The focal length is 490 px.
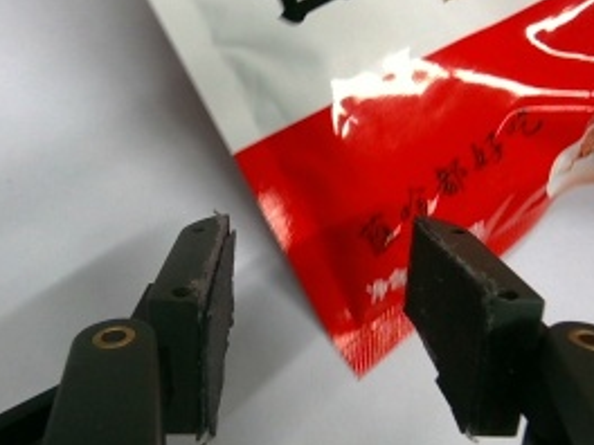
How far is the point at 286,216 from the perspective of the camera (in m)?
0.125

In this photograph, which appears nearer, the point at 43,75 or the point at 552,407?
the point at 552,407

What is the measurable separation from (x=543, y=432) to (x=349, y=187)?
0.235 ft

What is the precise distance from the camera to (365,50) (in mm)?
121

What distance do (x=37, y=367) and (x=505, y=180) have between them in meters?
0.123

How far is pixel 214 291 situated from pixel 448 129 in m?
0.080

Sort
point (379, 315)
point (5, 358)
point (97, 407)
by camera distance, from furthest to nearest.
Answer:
point (379, 315)
point (5, 358)
point (97, 407)

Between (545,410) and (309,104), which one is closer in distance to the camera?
(545,410)

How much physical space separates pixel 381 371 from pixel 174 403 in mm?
73

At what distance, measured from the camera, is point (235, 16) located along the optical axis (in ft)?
0.385

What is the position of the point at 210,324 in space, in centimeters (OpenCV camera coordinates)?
(-1.3, 1.6, 7.5)

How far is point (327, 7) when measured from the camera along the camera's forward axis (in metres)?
0.119

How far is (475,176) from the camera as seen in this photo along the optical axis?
0.409ft

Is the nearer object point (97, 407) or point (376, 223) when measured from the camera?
point (97, 407)

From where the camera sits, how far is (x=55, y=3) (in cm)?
14.6

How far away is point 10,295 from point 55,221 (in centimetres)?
2.1

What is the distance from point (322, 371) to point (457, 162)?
0.065 m

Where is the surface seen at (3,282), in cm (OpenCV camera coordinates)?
(-7.0, 1.4, 11.3)

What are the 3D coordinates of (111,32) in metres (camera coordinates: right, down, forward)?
(-0.057, -0.058, 0.147)

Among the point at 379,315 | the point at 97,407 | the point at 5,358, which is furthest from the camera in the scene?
the point at 379,315

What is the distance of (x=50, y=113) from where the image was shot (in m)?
0.132

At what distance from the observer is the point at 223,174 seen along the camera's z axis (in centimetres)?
14.0

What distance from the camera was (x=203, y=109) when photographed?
0.478 ft
